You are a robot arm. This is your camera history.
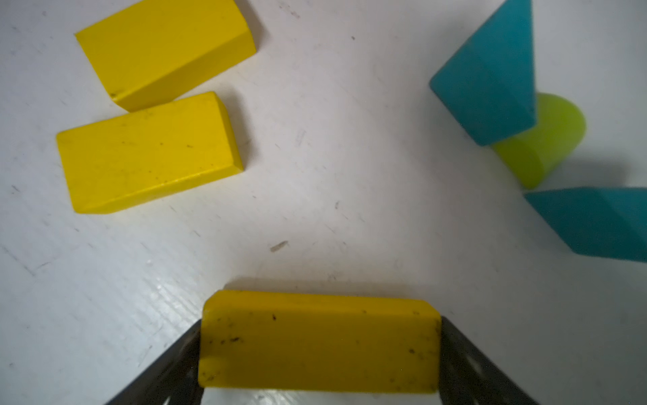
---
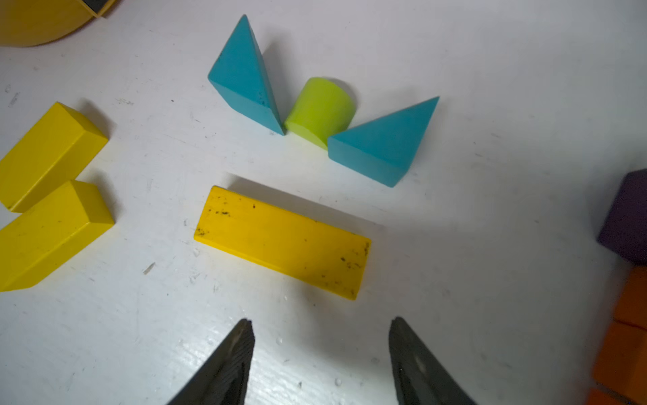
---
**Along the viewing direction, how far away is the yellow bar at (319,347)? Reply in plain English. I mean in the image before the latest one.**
About 7.8 centimeters.

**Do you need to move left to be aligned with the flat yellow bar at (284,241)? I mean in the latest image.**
Yep.

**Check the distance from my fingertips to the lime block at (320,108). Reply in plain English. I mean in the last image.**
roughly 10.3 centimeters

